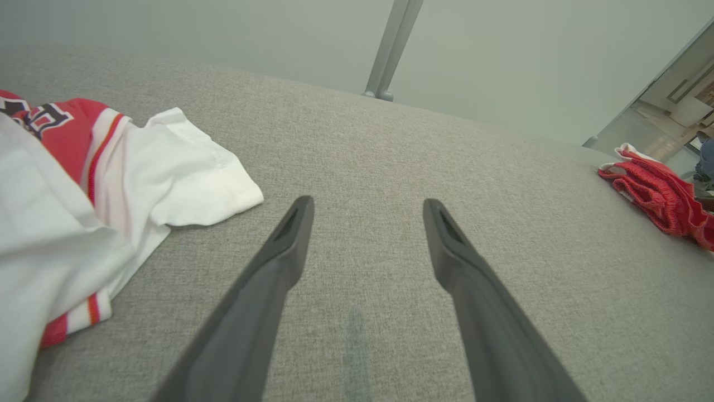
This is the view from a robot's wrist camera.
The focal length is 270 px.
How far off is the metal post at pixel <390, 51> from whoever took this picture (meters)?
0.615 meters from the camera.
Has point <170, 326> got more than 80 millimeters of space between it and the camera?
yes
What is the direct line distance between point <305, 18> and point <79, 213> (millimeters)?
~545 millimeters
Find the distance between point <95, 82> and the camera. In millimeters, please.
About 227 millimeters from the camera.
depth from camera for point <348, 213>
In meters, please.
Around 0.199 meters.
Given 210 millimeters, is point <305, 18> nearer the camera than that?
no
